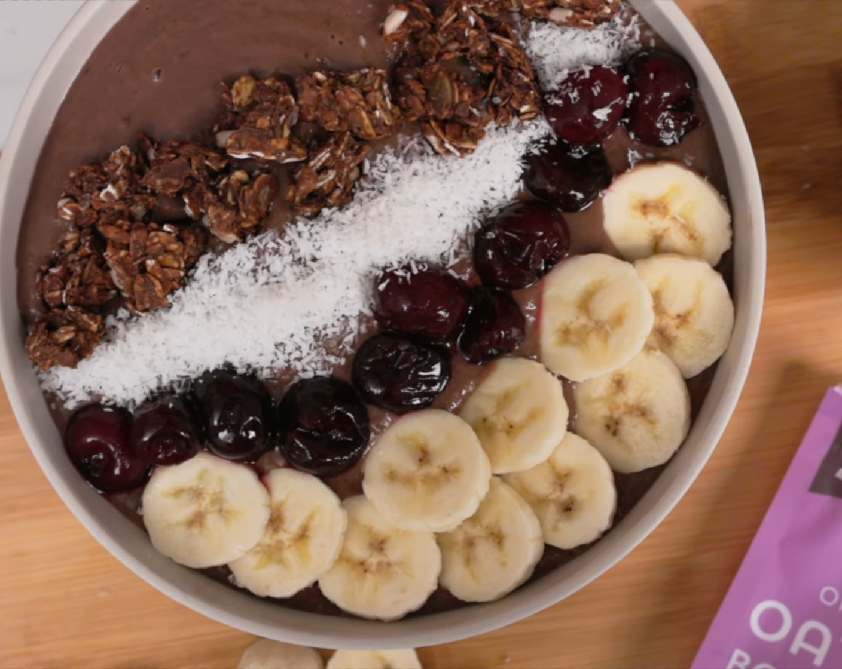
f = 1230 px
What would a ruler say the banana slice seen at 294,536 is, lengthwise? No need to be exact. Reply in plain English. Answer: Probably 3 cm.
Does the cherry seen at 400,372 measure less than 5 cm from side to side? Answer: yes
What depth would a depth sensor at the camera report for the cherry seen at 400,372? No need to be exact. Reply in plain English. Answer: Looks like 29 cm.
